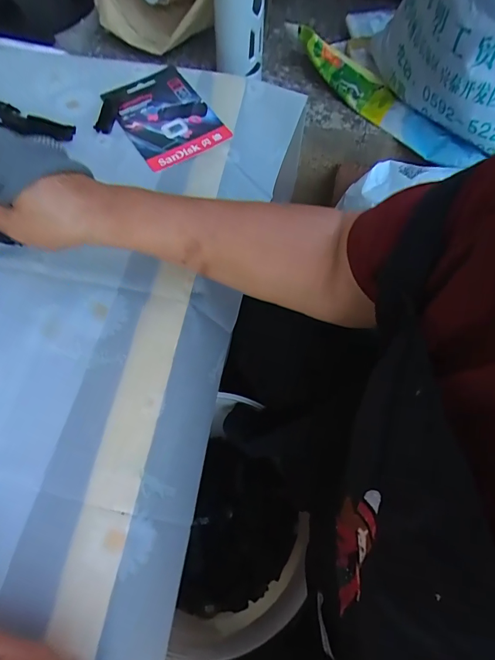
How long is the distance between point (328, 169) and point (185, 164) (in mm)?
315

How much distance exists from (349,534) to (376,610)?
0.06 m

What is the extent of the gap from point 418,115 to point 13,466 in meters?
0.66

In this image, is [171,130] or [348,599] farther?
[171,130]

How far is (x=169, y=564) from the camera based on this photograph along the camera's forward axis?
1.000 feet

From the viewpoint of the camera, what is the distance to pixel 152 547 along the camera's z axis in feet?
0.97

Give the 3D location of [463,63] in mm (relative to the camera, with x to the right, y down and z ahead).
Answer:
(248, -306, 459)

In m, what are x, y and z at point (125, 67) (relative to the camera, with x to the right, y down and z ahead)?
(-0.152, -0.329, 0.499)

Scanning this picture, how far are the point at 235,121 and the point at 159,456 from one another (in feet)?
1.30

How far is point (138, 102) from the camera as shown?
0.47 meters

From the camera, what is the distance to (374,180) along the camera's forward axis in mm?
518

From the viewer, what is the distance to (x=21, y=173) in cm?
28.6

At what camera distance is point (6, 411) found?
1.057 ft

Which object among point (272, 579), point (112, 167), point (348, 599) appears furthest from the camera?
point (272, 579)

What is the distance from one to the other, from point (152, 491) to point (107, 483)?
1.37 inches

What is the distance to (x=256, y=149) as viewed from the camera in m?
0.48

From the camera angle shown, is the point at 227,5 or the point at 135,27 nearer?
the point at 227,5

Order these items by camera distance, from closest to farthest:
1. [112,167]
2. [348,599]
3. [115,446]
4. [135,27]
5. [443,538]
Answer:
1. [443,538]
2. [348,599]
3. [115,446]
4. [112,167]
5. [135,27]

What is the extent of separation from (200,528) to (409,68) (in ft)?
2.39

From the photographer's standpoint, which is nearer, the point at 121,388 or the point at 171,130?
the point at 121,388

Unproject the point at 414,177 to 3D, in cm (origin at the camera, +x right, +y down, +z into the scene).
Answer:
(21.2, -19.4, 50.7)

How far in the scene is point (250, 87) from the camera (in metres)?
0.49

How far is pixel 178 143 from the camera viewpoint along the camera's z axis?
1.454 ft
